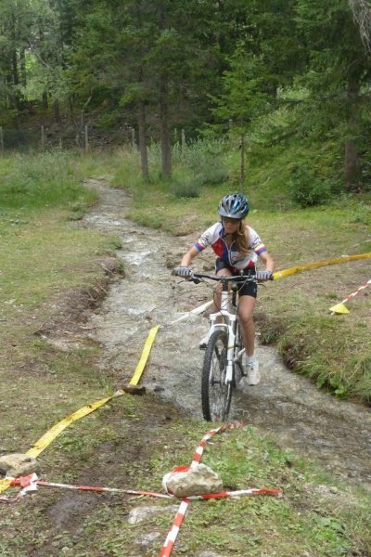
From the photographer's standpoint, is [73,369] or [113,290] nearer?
[73,369]

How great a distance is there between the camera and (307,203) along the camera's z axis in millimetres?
15672

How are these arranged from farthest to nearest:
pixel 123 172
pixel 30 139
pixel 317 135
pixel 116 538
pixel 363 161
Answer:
pixel 30 139 → pixel 123 172 → pixel 363 161 → pixel 317 135 → pixel 116 538

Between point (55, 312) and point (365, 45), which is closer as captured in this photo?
point (55, 312)

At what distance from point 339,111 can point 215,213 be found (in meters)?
4.50

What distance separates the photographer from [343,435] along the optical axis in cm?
546

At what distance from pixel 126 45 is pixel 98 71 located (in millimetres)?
1881

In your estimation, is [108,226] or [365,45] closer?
[365,45]

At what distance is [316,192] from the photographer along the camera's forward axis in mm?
15508

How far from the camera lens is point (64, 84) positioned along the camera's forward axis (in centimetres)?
3591

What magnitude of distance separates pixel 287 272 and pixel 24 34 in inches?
1401

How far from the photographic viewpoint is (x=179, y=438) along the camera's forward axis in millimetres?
4520

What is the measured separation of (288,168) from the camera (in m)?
18.5

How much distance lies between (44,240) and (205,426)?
29.2 ft

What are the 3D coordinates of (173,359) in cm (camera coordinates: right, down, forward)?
(-14, 96, 720)

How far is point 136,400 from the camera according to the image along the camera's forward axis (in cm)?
548

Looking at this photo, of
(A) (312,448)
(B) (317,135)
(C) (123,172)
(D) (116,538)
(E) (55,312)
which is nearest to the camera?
(D) (116,538)

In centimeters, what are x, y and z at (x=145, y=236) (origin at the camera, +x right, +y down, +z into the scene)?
(-94, -99, 1428)

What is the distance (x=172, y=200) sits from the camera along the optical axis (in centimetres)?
1861

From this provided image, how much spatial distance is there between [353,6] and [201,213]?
680 centimetres

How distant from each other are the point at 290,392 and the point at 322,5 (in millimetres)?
8059

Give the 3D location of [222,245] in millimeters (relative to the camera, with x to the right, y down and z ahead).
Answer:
(344, -309, 5738)

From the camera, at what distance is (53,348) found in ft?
22.8
